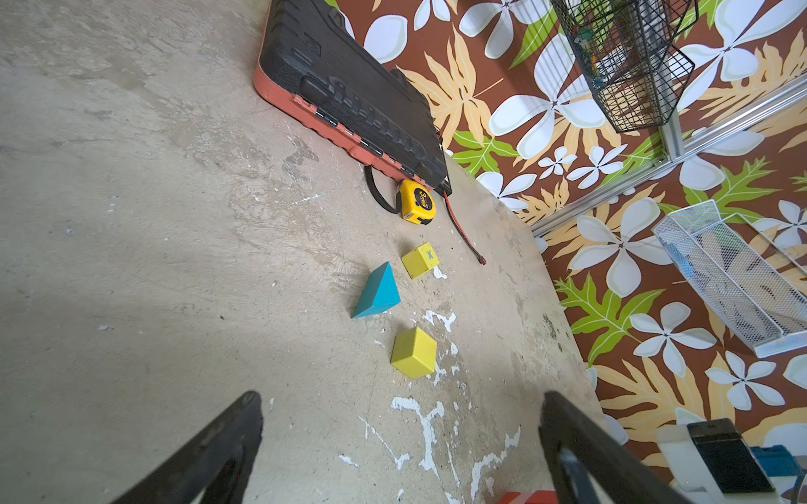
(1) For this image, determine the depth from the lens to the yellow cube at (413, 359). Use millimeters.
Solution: The depth is 253mm.
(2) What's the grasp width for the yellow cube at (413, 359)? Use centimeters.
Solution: Probably around 4.1cm.
